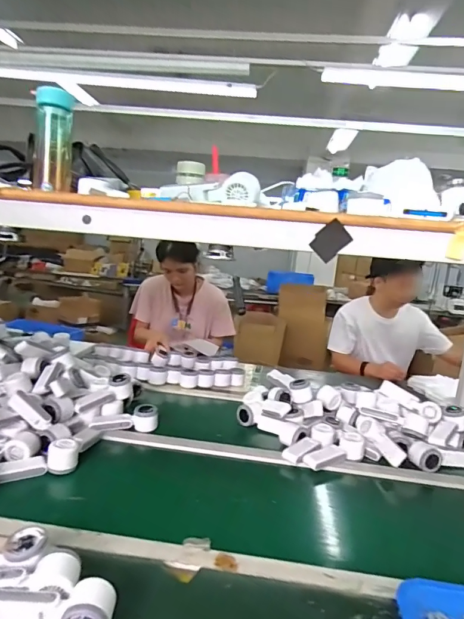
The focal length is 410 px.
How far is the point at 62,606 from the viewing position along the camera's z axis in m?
0.502

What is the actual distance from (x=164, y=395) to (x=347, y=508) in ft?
2.580

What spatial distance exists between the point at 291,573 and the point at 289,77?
1494mm

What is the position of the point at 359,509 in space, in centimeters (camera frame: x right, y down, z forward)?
(45.4, 71.1, 146.1)

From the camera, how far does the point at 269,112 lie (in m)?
1.515

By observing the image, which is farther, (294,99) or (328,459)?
(294,99)

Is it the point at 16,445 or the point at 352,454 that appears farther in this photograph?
the point at 352,454

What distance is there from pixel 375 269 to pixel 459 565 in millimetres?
1113

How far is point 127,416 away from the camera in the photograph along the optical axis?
1.015 m

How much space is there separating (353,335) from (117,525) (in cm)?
124.1

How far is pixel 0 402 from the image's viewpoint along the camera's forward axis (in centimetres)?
93.7

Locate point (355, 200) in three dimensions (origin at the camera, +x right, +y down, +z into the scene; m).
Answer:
(0.216, -0.192, 0.723)

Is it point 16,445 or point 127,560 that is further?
point 16,445

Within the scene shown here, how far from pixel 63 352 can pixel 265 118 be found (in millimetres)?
1089

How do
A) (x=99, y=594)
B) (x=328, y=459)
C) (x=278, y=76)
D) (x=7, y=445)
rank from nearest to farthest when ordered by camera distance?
1. (x=99, y=594)
2. (x=7, y=445)
3. (x=328, y=459)
4. (x=278, y=76)

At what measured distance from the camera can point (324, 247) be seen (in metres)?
0.569

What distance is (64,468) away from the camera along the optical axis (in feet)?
2.641

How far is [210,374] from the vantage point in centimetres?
134.9

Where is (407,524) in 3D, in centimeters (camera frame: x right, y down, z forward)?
(61.6, 75.4, 144.3)

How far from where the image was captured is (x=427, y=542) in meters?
1.429

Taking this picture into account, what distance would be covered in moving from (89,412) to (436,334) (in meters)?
1.523

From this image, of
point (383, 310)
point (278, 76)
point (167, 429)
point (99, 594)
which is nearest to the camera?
point (99, 594)

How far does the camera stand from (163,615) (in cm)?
53.9
